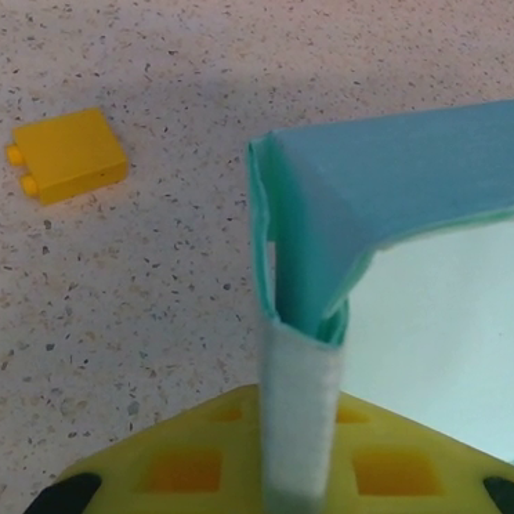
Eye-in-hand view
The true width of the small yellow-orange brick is 40 mm.
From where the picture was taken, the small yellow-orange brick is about 226 mm away.
